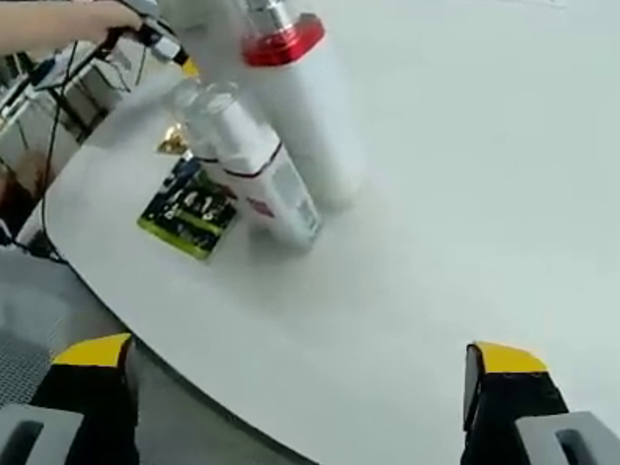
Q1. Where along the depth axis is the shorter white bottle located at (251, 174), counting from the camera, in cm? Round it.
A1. roughly 16 cm

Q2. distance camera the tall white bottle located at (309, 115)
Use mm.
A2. roughly 164 mm

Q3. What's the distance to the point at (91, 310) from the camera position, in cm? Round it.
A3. roughly 27 cm

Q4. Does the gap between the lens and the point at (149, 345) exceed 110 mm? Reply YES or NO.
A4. YES

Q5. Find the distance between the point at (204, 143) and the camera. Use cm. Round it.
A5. roughly 17 cm

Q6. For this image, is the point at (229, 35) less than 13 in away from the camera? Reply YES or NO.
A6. YES

